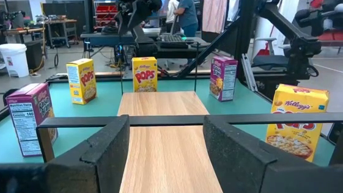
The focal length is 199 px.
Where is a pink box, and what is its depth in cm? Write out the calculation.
Position in the image: (28, 126)
Endpoints: (26, 85), (41, 155)
Span in the image = √((41 − 26)² + (155 − 85)²) = 72 px
Actual span ≈ 13.3 cm
Depth = focal length × actual span / span in the image = 199 × 13.3 / 72 = 36.8 cm
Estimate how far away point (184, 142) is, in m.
0.327
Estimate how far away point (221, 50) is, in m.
0.761
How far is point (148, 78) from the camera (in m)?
0.581
